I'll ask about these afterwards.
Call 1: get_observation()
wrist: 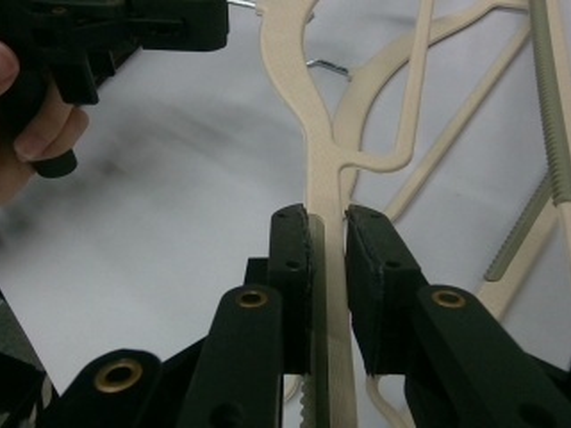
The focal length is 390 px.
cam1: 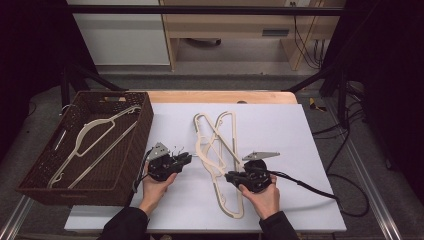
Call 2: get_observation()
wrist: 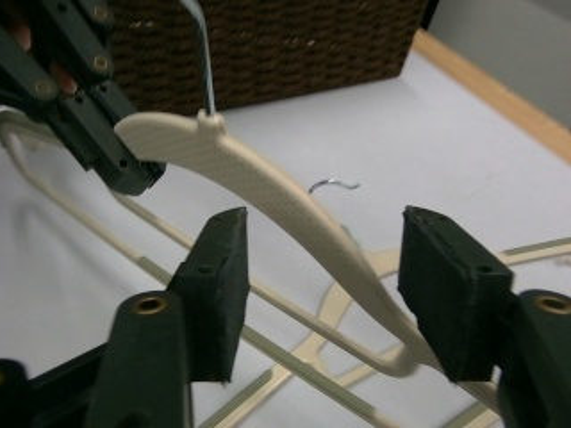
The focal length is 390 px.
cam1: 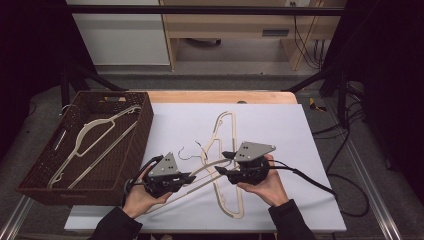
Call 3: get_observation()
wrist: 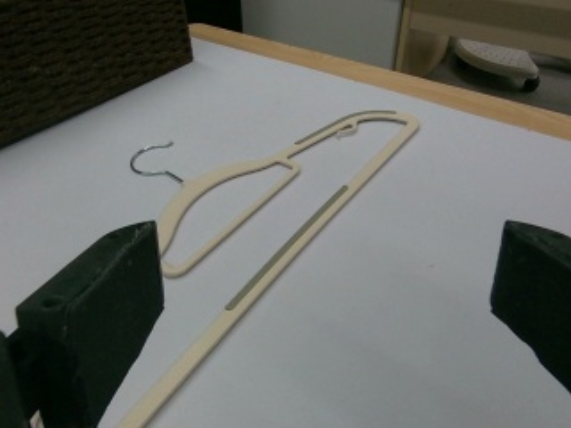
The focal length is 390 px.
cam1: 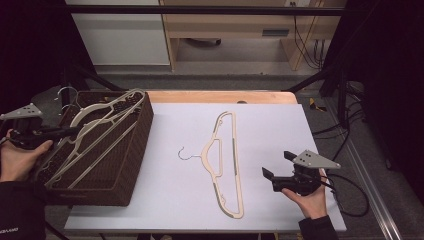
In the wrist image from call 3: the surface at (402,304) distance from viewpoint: 24.7 cm
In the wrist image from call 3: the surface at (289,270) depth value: 27.2 cm
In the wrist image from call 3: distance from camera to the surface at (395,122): 40.5 cm
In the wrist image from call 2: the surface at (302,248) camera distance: 28.6 cm
